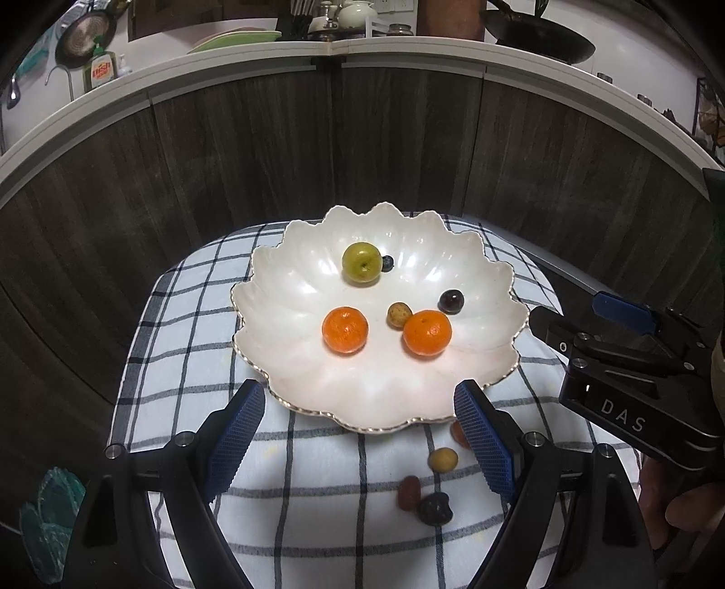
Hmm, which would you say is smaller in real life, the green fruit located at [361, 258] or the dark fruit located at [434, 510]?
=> The dark fruit
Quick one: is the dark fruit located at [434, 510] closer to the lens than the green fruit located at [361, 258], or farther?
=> Closer
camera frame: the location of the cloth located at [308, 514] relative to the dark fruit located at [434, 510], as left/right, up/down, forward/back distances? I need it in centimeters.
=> 9.6 cm to the left / 1.5 cm down / 1.4 cm forward
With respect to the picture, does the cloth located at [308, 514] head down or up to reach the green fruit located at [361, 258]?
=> Up
